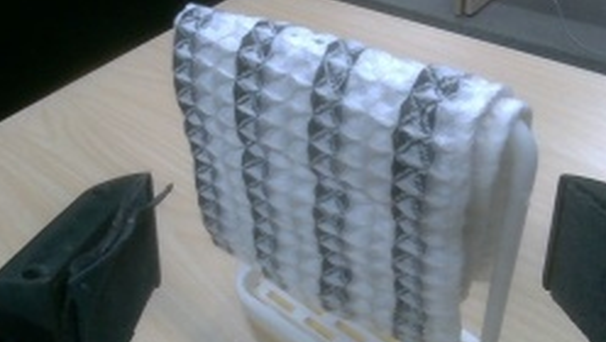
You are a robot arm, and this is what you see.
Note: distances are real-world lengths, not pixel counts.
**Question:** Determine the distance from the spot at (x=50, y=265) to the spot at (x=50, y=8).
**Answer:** About 1259mm.

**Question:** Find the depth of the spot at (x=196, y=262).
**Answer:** About 374mm.

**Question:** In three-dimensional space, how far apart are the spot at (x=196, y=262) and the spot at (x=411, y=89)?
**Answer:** About 256mm.

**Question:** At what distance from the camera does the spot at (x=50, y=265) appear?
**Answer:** About 66mm.

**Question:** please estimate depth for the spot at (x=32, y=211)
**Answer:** About 439mm.

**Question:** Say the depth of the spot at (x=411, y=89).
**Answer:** About 160mm.

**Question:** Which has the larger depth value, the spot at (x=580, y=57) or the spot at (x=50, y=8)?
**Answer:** The spot at (x=580, y=57).

